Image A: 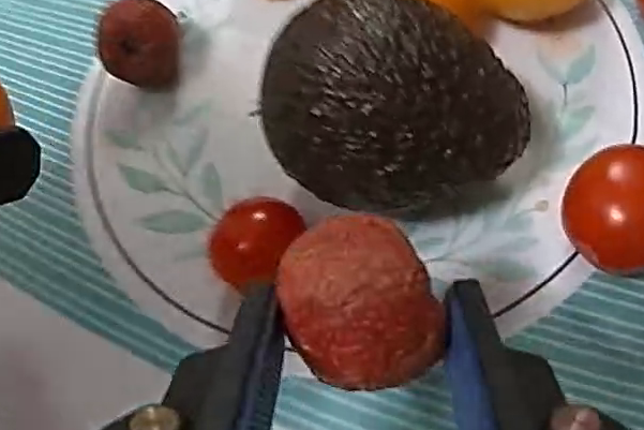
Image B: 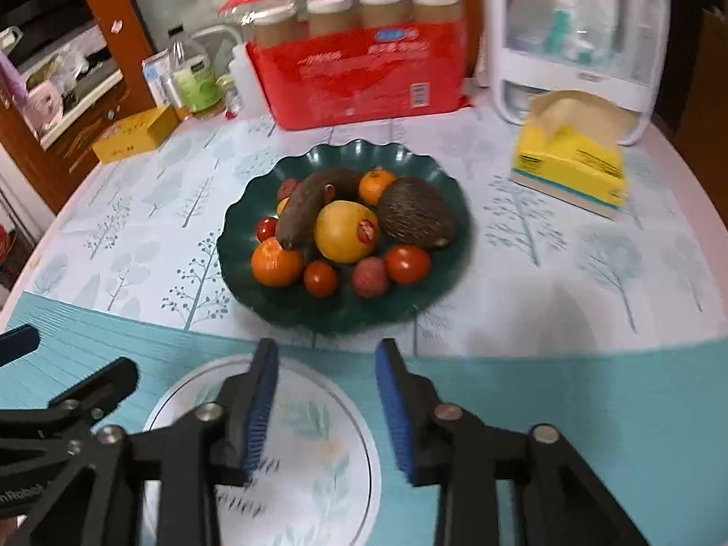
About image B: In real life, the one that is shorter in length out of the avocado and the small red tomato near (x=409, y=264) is the small red tomato.
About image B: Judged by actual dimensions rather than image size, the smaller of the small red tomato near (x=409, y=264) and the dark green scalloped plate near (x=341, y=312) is the small red tomato.
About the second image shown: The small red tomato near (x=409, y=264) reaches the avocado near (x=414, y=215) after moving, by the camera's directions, 0.6 centimetres right, 3.9 centimetres up and 0.1 centimetres forward.
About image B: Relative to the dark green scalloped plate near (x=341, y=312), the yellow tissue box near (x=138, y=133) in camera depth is farther.
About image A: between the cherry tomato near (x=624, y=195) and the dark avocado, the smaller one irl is the cherry tomato.
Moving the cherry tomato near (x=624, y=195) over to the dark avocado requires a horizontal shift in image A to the left.
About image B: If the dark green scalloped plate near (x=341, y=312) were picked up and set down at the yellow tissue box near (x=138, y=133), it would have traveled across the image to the left.
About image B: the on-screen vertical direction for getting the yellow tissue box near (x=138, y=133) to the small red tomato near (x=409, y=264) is down
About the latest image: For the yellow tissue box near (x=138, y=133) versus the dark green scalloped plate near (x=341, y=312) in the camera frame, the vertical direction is up.
